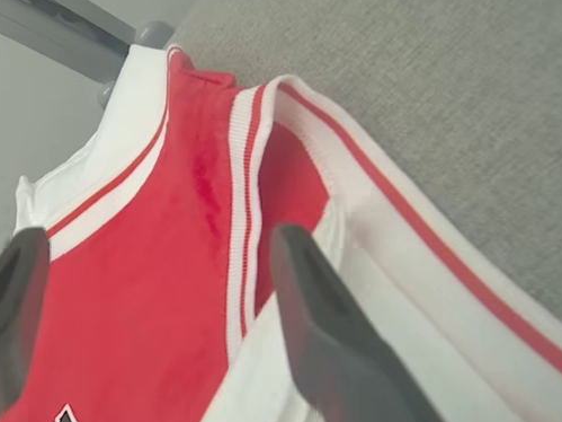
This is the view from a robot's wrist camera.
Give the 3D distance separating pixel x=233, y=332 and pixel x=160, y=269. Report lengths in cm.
Approx. 4.9 cm

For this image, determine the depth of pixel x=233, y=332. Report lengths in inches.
Approx. 7.1 in

